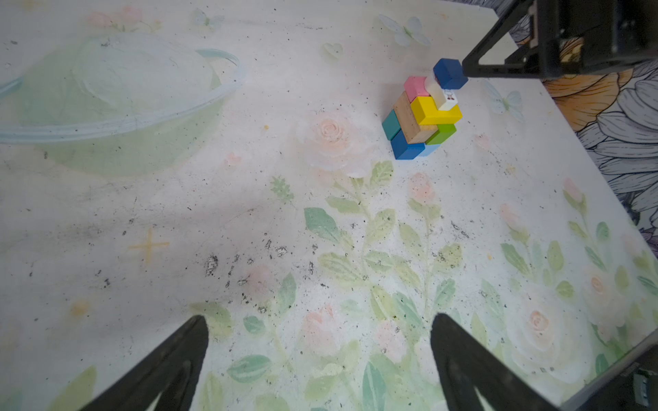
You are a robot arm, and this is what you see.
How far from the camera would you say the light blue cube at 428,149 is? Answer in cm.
Close to 33.4 cm.
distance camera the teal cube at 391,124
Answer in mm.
It's 339 mm away.
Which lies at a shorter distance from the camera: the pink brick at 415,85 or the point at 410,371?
The point at 410,371.
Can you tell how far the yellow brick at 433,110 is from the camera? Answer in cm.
Estimated at 28.4 cm.
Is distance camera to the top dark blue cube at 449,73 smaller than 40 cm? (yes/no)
Yes.
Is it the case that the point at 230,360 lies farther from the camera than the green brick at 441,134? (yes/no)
No.
